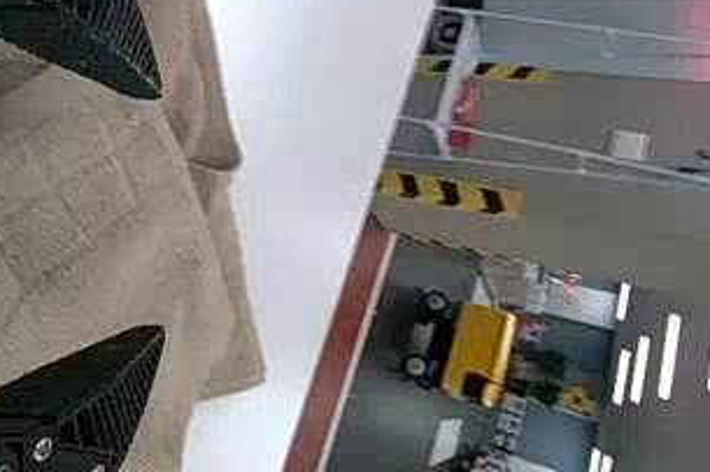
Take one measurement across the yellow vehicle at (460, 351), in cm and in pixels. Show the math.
Real span ~ 69.2 cm
Edge pixels: (449, 393), (473, 306)
Span in pixels = sqrt((473 - 449)**2 + (393 - 306)**2) = 90 px
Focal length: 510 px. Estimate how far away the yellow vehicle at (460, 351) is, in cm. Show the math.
Depth = focal length * real span / span in pixels = 510 * 69.2 / 90 = 392.1 cm
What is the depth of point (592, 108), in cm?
217.1
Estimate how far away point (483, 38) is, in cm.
247.2
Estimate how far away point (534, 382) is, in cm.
1335.8
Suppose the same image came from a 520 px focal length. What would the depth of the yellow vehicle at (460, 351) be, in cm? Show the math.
Depth = focal length * real span / span in pixels = 520 * 69.2 / 90 = 399.8 cm
